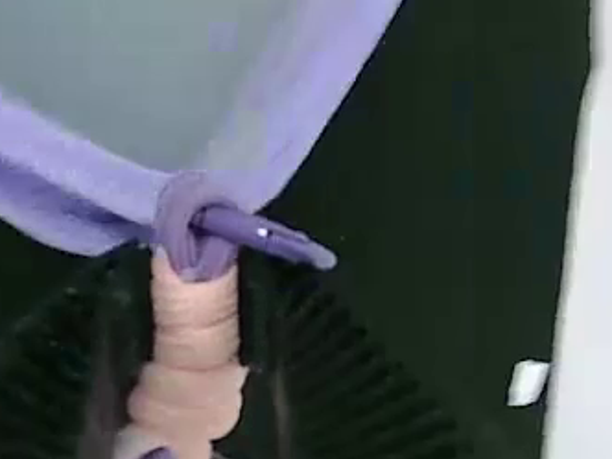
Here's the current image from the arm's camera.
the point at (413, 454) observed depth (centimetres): 7.2
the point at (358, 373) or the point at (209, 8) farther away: point at (209, 8)
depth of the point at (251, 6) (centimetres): 21.0
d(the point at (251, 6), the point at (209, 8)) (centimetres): 1.2
